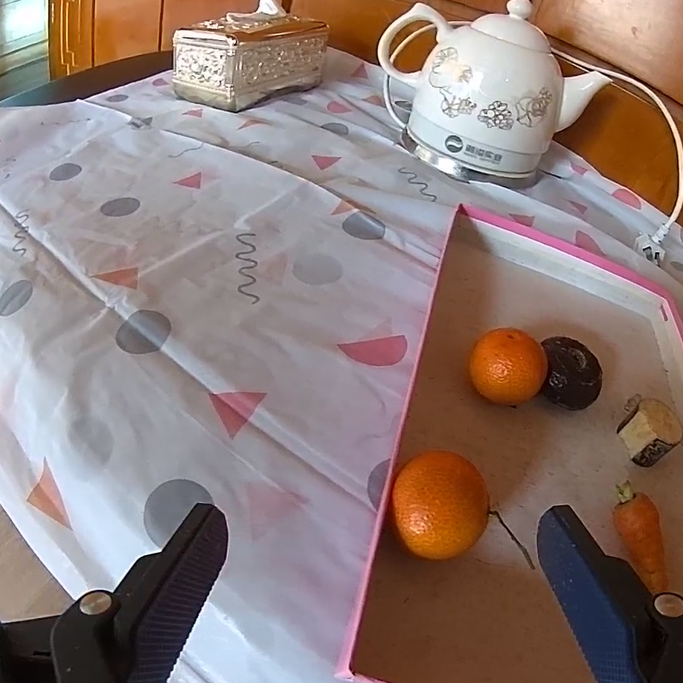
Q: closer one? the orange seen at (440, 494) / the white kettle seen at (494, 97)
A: orange
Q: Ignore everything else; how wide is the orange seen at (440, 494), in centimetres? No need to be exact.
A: 3
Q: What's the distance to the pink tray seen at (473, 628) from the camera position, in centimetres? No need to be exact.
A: 16
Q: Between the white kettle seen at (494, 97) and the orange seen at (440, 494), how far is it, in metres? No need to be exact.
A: 0.36
